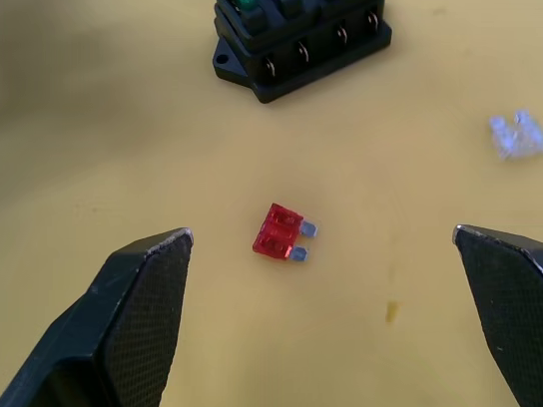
[request] How far is the surface at (x=523, y=274) from where the picture was taken?
A) 7.1 cm B) 15.1 cm
[reply] A) 7.1 cm
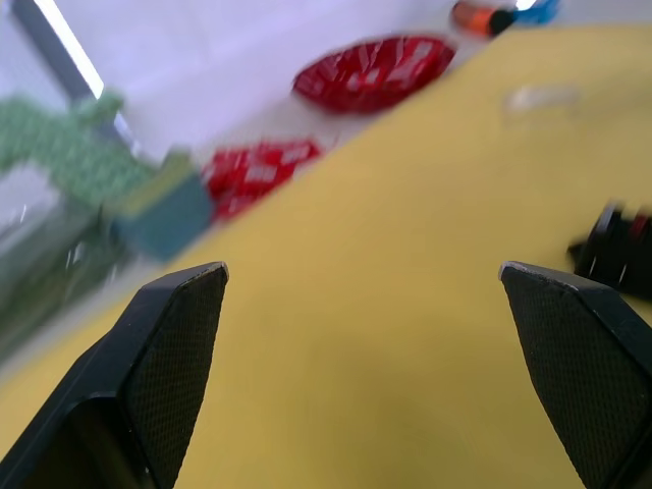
[request] How far is the surface at (x=145, y=182) from where the picture was taken?
A) 39.5 cm B) 21.0 cm
[reply] A) 39.5 cm
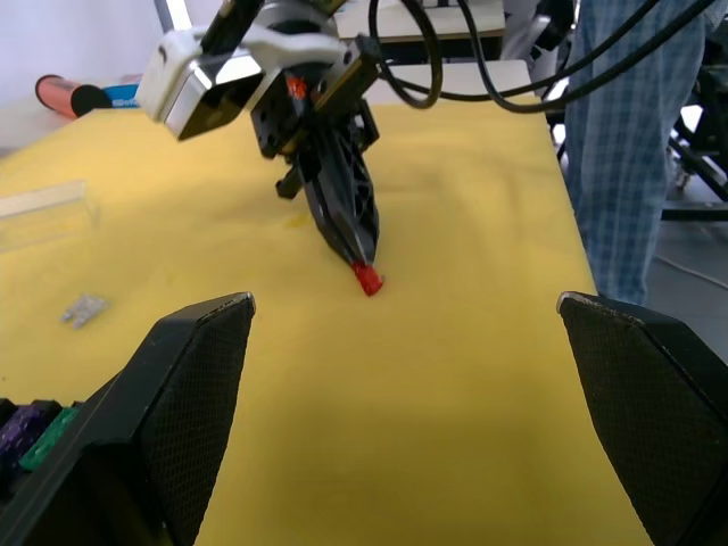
[request] How far is the surface at (x=118, y=379) from where the picture was taken?
A) 11.9 cm B) 6.3 cm
[reply] B) 6.3 cm
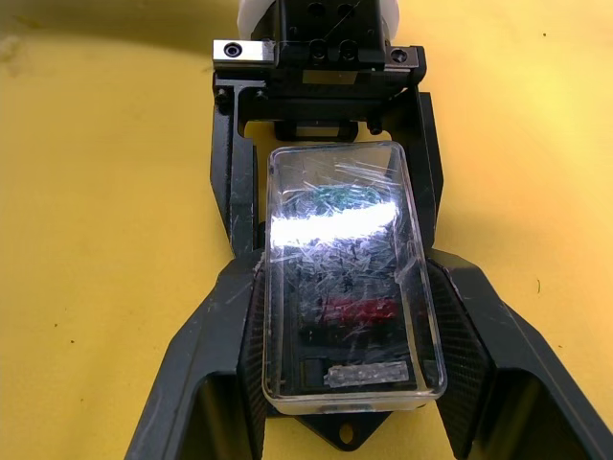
[request] How far is the surface at (x=565, y=307) from where the picture was taken?
A) 8.8 cm B) 14.1 cm
[reply] B) 14.1 cm
